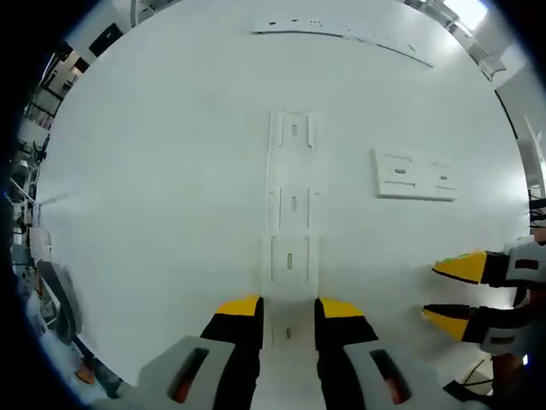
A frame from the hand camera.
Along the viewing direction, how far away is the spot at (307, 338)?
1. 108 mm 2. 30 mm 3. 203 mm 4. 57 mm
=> 1
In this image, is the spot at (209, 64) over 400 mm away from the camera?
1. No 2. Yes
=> 1
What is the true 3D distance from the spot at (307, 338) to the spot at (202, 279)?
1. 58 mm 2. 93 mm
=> 2
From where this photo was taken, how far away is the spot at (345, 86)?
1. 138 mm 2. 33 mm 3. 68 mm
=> 1
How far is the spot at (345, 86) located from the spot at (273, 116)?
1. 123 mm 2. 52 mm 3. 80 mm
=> 3
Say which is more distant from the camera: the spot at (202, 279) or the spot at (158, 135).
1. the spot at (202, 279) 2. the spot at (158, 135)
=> 2
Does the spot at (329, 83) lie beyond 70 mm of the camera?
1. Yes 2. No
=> 1
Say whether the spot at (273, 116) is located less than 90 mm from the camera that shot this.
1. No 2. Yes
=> 1
